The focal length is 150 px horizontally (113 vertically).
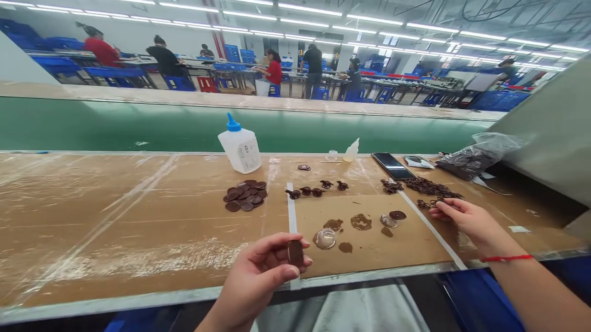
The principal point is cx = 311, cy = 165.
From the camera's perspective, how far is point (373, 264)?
25.6cm

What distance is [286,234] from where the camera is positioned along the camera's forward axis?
18.6 centimetres

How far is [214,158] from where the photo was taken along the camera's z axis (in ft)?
1.552

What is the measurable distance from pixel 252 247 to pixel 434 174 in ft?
1.942

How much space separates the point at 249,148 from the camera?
14.20 inches

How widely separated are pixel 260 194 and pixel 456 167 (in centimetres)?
64.0

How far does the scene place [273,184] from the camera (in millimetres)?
393

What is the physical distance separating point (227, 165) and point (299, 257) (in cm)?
40.2

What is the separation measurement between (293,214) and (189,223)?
20.5 cm

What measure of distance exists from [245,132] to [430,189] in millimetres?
540

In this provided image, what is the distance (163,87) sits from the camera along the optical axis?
10.982 ft

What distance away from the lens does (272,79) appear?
3184 millimetres

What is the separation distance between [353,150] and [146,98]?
1.314 meters

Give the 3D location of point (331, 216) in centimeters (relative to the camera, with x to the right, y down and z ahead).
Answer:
(4.5, 14.9, 32.2)

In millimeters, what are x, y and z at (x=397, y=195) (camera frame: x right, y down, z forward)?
(233, 108, 393)

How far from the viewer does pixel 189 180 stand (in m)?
0.385

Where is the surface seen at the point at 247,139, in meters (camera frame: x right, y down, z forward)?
(-0.147, -0.080, 0.340)

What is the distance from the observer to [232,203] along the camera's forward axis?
0.331 meters
